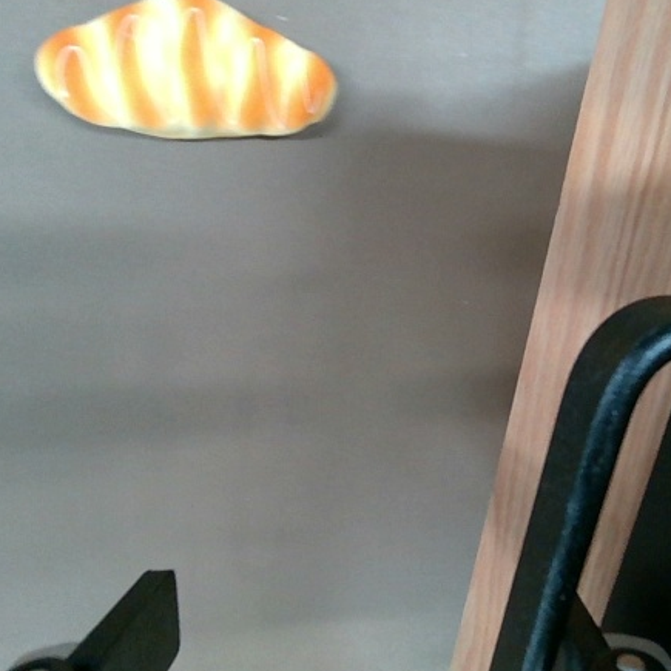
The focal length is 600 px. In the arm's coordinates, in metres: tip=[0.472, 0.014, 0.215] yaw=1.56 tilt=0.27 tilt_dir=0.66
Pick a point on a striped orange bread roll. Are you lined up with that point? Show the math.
Striped orange bread roll: pixel (184, 67)
Spot straight below the gripper: (310, 318)
Offset right in the picture: about -0.049 m
Offset up in the picture: about 0.133 m
Picture right, in the arm's axes = (cos(yaw), sin(yaw)) = (cos(1.56), sin(1.56)) = (0.011, 1.000)
Picture up, in the arm's axes = (-sin(yaw), cos(yaw)) = (-1.000, 0.011)
Move = offset right * picture right + offset up * picture up = -0.049 * (0.011, 1.000) + 0.133 * (-1.000, 0.011) = (-0.134, -0.048) m
New position = tip + move = (0.472, 0.014) + (-0.134, -0.048) = (0.338, -0.034) m
Distance to move = sqrt((-0.134)^2 + (-0.048)^2) = 0.142 m
Lined up (within 0.02 m)? 0.142 >= 0.02, so no
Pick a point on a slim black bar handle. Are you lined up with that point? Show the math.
Slim black bar handle: pixel (590, 488)
Spot straight below the gripper: (310, 318)
Offset right in the picture: about 0.037 m
Offset up in the picture: about 0.050 m, ignoring height (the point only appears below the landing spot because of the viewpoint)
Picture right, in the arm's axes = (cos(yaw), sin(yaw)) = (cos(1.56), sin(1.56)) = (0.011, 1.000)
Picture up, in the arm's axes = (-sin(yaw), cos(yaw)) = (-1.000, 0.011)
Move = offset right * picture right + offset up * picture up = 0.037 * (0.011, 1.000) + 0.050 * (-1.000, 0.011) = (-0.050, 0.038) m
New position = tip + move = (0.472, 0.014) + (-0.050, 0.038) = (0.422, 0.052) m
Distance to move = sqrt((-0.050)^2 + 0.038^2) = 0.063 m
Lined up (within 0.02 m)? 0.063 >= 0.02, so no
